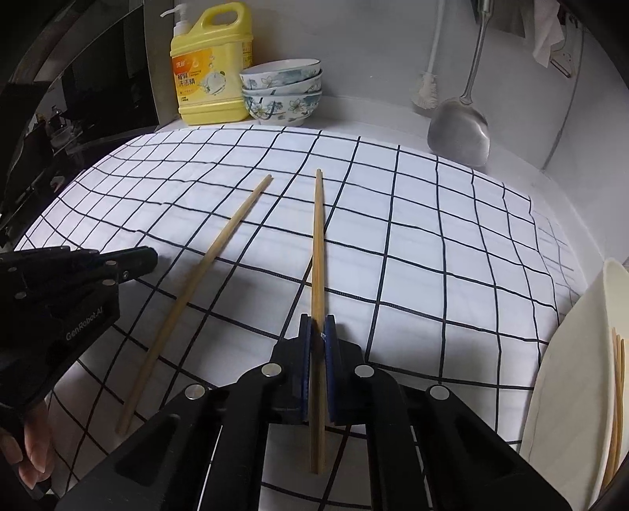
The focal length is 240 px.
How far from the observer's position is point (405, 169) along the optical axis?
0.229 metres

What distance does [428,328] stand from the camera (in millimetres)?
132

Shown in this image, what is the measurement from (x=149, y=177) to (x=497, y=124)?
526 mm

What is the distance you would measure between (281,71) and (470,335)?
32.6 centimetres

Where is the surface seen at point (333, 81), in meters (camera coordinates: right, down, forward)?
(0.029, -0.304, 0.306)

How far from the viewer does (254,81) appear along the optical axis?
231 mm

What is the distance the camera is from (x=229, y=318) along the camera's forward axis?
0.131 m

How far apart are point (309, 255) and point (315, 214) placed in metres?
0.040

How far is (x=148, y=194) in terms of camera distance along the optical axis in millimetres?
203

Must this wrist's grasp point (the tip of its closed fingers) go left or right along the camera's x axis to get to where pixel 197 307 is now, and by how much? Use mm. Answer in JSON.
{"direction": "left", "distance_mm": 73}

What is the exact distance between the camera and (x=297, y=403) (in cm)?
6.4

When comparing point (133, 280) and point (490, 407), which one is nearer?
point (490, 407)

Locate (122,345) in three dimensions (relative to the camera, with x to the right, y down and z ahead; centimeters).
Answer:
(-12.3, 4.9, 11.1)

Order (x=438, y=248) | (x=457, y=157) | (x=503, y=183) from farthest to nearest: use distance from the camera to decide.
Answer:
(x=457, y=157), (x=503, y=183), (x=438, y=248)

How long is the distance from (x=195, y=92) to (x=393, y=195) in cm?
34.7

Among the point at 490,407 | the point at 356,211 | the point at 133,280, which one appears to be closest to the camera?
the point at 490,407

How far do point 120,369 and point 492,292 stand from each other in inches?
10.35

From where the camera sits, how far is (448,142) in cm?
25.0

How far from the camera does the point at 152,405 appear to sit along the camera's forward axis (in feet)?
0.306

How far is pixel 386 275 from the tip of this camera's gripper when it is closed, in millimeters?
61

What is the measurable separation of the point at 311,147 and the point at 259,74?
4.91 inches

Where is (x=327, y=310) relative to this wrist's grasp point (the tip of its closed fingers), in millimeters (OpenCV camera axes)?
(6, -12, 8)

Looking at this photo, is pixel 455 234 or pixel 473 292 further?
pixel 455 234

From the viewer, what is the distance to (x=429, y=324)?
0.134 metres

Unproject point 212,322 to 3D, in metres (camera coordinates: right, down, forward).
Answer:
(-0.060, 0.031, 0.129)

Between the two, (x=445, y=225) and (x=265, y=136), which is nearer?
(x=445, y=225)

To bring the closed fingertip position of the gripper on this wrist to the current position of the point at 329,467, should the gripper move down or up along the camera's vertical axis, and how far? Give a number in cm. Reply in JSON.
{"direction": "down", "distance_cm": 5.7}
